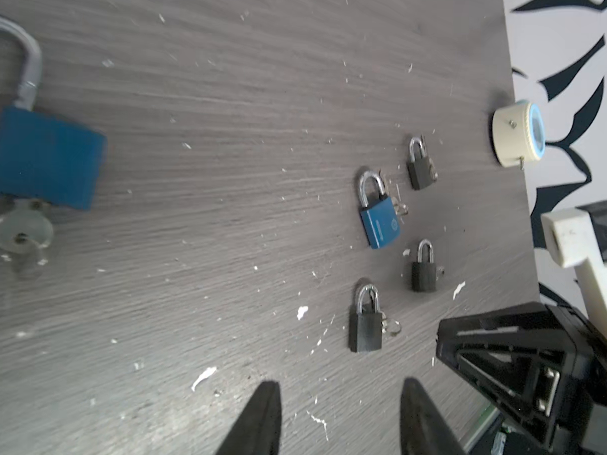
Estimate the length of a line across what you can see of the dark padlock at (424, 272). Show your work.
Actual size ≈ 5.3 cm
Endpoints: (424, 239), (424, 292)
Size in the image = 292 - 239 = 53 px
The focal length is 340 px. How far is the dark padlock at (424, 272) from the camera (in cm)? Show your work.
Distance from the camera = focal length * actual size / size in the image = 340 * 5.3 / 53 = 34.0 cm
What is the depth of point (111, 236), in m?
0.173
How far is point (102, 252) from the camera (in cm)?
16.9
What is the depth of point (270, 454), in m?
0.070
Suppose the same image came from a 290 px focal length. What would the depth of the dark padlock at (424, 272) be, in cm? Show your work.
Distance from the camera = focal length * actual size / size in the image = 290 * 5.3 / 53 = 29.0 cm
